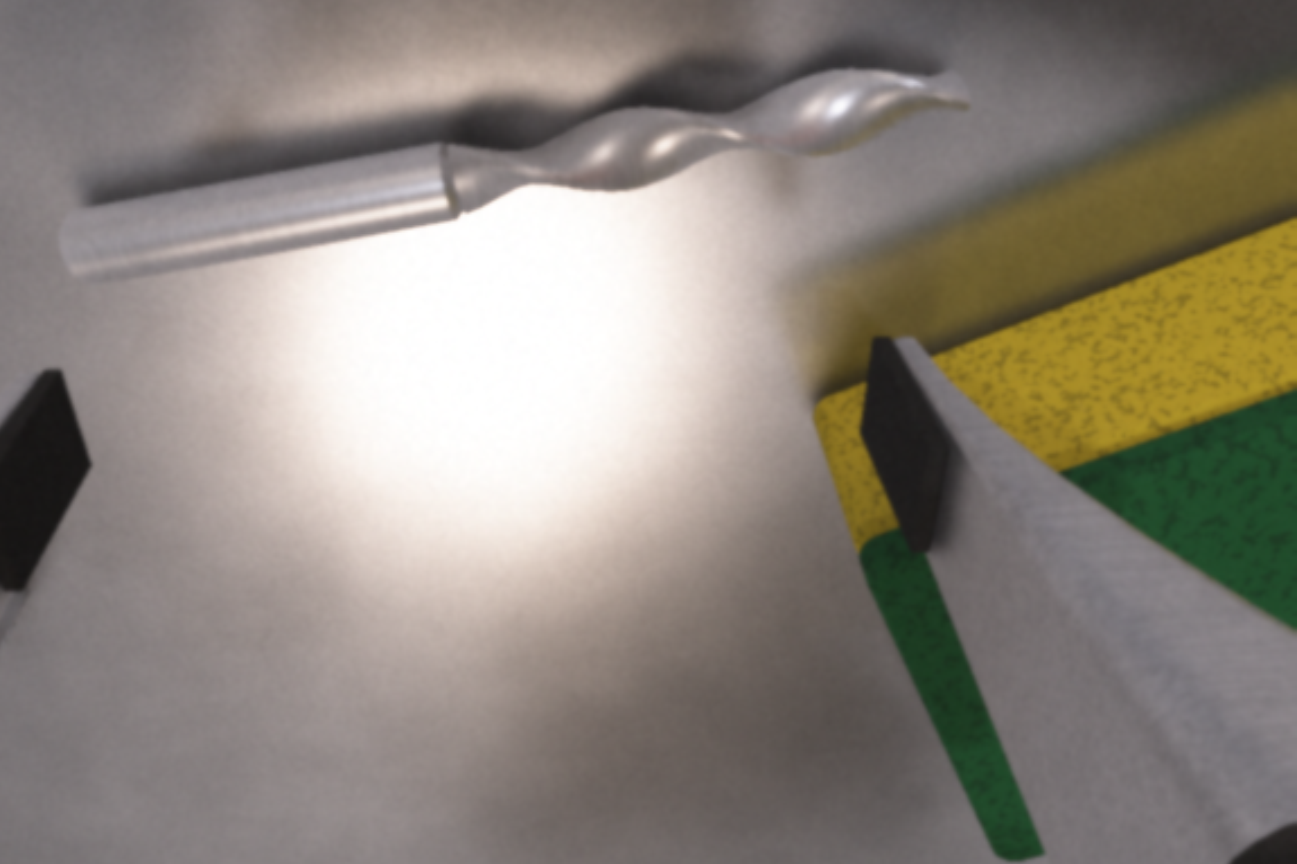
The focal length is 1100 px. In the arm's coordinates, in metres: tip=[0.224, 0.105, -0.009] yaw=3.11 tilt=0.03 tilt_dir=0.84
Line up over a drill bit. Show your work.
Drill bit: pixel (481, 177)
Going straight down, the gripper lands at: (487, 269)
Error right in the image ≈ 0.000 m
Error up in the image ≈ 0.018 m
Image right, in the arm's axes = (cos(yaw), sin(yaw)) = (cos(3.11), sin(3.11)) = (-1.000, 0.032)
Image up, in the arm's axes = (-sin(yaw), cos(yaw)) = (-0.032, -1.000)
Move = error right × image right + error up × image up = 0.000 × (-1.000, 0.032) + 0.018 × (-0.032, -1.000) = (-0.001, -0.018) m
New position = tip + move = (0.224, 0.105) + (-0.001, -0.018) = (0.223, 0.087) m
Distance to move = √((-0.001)² + (-0.018)²) = 0.018 m
Already lined up (within 0.02 m)? 0.018 < 0.02, so yes
